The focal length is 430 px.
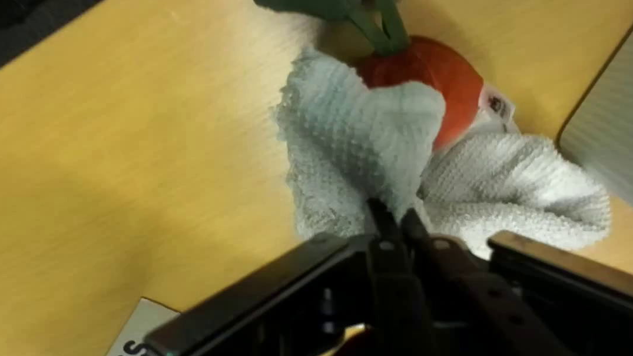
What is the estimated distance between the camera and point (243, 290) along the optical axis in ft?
0.343

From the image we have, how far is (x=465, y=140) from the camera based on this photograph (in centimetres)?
30.2

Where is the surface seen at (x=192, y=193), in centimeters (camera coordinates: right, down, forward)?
(-10.4, 1.3, 36.1)

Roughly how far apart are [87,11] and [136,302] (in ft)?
0.837

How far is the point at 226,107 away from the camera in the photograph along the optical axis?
1.087 feet

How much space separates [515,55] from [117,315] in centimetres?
41.2

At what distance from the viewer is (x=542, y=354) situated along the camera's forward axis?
0.076m

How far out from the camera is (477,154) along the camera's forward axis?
11.89 inches

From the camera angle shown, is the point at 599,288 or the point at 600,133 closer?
the point at 599,288

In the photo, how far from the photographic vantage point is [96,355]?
17.13 inches

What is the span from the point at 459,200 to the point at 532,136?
0.215ft

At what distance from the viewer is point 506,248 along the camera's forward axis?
125mm

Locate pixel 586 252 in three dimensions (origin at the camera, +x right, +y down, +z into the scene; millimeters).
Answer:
(227, 63, 361)

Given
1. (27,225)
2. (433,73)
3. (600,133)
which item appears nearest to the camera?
(433,73)

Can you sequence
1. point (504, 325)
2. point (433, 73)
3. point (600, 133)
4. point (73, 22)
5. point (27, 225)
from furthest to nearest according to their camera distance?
point (27, 225) → point (73, 22) → point (600, 133) → point (433, 73) → point (504, 325)

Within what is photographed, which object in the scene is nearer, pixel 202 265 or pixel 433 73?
pixel 433 73

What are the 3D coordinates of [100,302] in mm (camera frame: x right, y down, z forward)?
(-205, 119, 410)

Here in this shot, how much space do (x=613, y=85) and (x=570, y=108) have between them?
3.5 centimetres

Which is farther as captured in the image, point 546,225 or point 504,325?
point 546,225

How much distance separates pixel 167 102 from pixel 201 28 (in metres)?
0.062

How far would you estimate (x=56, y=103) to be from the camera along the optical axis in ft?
1.104

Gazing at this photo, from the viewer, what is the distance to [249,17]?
306mm

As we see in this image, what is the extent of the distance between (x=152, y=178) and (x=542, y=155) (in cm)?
29.5
